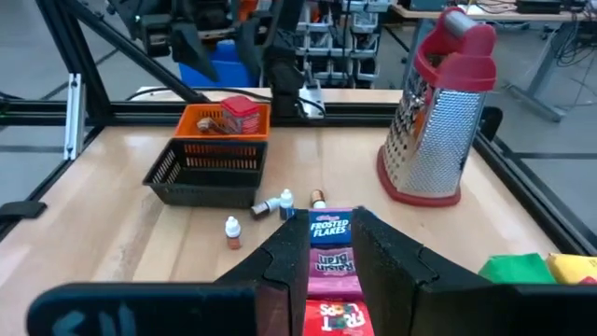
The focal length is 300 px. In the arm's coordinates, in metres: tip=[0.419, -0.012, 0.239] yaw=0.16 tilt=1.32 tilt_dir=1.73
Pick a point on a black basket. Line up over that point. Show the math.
Black basket: at (206, 172)
Spot straight below the gripper: below the picture
Offset right in the picture ≈ -0.162 m
Offset up in the picture ≈ 0.326 m
Picture right, in the arm's axes = (cos(yaw), sin(yaw)) = (cos(0.16), sin(0.16)) = (0.987, 0.159)
Picture up, in the arm's axes = (-sin(yaw), cos(yaw)) = (-0.159, 0.987)
Move = offset right × picture right + offset up × picture up = -0.162 × (0.987, 0.159) + 0.326 × (-0.159, 0.987) = (-0.212, 0.296) m
New position = tip + move = (0.419, -0.012) + (-0.212, 0.296) = (0.207, 0.284) m
Distance to move = √((-0.212)² + 0.296²) = 0.364 m
Lined up before the move (within 0.02 m)? 0.364 ≥ 0.02, so no
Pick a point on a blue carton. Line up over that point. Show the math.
Blue carton: at (328, 219)
Spot straight below the gripper: below the picture
Offset right in the picture ≈ 0.015 m
Offset up in the picture ≈ 0.107 m
Picture right, in the arm's axes = (cos(yaw), sin(yaw)) = (cos(0.16), sin(0.16)) = (0.987, 0.159)
Picture up, in the arm's axes = (-sin(yaw), cos(yaw)) = (-0.159, 0.987)
Move = offset right × picture right + offset up × picture up = 0.015 × (0.987, 0.159) + 0.107 × (-0.159, 0.987) = (-0.002, 0.108) m
New position = tip + move = (0.419, -0.012) + (-0.002, 0.108) = (0.417, 0.096) m
Distance to move = √((-0.002)² + 0.108²) = 0.108 m
Lined up before the move (within 0.02 m)? 0.108 ≥ 0.02, so no
